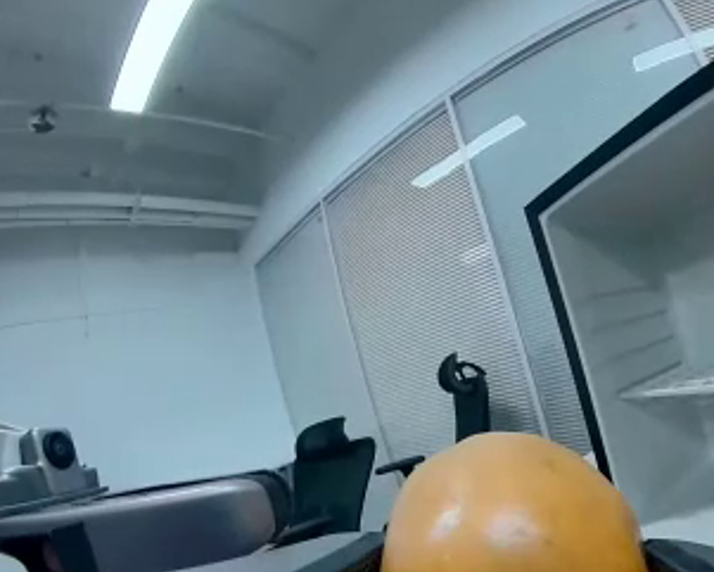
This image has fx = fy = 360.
| distance between the point at (655, 309) and the point at (326, 340) (feet) | 7.3 |
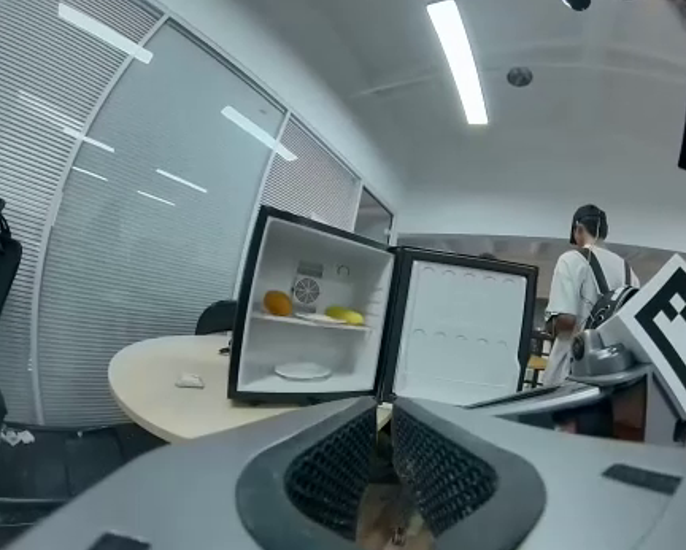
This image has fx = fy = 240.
| distance between the point at (324, 342) and the point at (507, 255) (feet) | 10.0 |
